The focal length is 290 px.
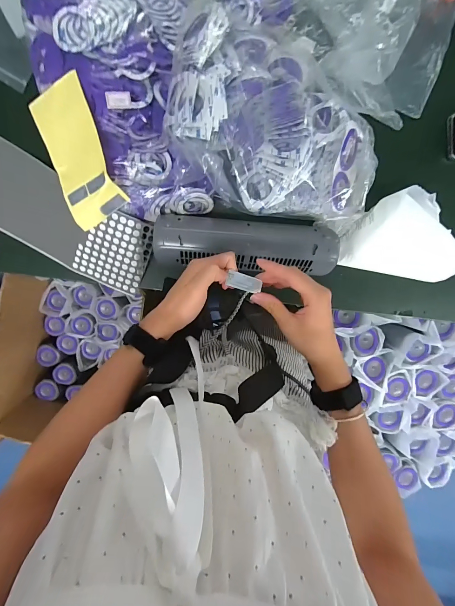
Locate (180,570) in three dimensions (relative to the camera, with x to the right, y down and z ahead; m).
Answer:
(-0.024, 0.139, 0.148)

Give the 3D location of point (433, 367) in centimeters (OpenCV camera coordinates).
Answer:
(52.3, 16.4, 72.6)

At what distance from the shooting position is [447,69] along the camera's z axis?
502 millimetres

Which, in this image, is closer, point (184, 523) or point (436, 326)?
point (184, 523)

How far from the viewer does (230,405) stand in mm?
329

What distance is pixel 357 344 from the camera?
2.347 ft

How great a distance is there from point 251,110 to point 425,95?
0.338 m

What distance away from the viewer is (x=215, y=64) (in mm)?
384

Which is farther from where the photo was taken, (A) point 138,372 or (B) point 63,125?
(B) point 63,125

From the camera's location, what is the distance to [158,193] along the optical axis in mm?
466

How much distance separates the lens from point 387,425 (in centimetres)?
74.5

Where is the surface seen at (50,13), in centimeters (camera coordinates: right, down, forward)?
(-26.0, -42.7, 42.1)

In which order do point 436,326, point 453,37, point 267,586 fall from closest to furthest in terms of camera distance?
point 267,586 → point 453,37 → point 436,326

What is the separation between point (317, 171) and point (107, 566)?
1.721ft

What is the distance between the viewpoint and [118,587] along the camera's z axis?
0.147m

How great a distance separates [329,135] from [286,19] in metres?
0.228

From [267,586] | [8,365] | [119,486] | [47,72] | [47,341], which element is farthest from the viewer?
[47,341]

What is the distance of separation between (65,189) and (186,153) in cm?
21.7

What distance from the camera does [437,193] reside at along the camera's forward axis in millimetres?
530

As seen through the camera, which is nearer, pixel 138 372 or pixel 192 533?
pixel 192 533

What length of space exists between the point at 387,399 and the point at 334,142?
61.8cm

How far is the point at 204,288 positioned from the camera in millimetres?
322

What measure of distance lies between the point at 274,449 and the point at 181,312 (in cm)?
17.0
